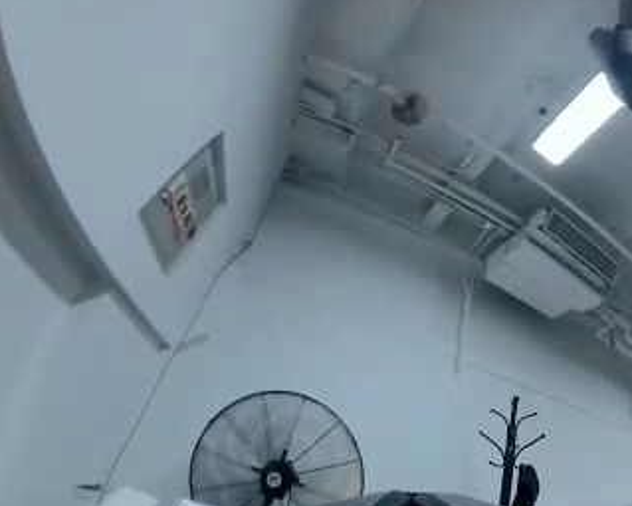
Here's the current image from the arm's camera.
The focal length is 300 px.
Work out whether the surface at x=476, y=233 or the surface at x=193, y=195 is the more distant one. the surface at x=476, y=233
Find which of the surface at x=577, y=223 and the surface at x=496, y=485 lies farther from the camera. the surface at x=577, y=223
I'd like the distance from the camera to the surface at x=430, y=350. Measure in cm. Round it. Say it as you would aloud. one hundred ninety-five centimetres
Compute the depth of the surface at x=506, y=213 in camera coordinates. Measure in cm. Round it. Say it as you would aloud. two hundred six centimetres
